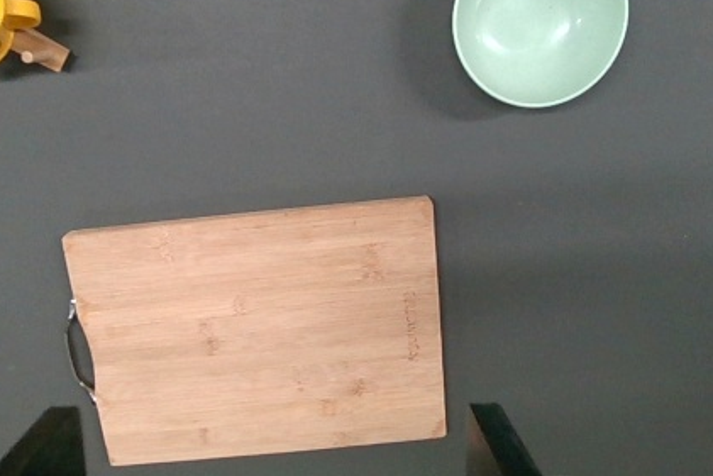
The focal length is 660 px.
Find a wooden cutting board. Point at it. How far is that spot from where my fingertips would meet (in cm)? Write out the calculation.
Where the fingertips would meet: at (277, 446), depth ≈ 16.4 cm
Wooden cutting board: at (270, 331), depth ≈ 60.1 cm
Forward = object depth - fingertip depth = 60.1 - 16.4 = 43.7 cm
Right of the fingertips ≈ -3.4 cm
Down from the fingertips ≈ 5.9 cm
Distance = √(forward² + right² + down²) = √(43.7² + (-3.4)² + 5.9²) = 44.2 cm
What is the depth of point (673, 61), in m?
0.556
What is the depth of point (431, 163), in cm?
57.6
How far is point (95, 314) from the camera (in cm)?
59.8
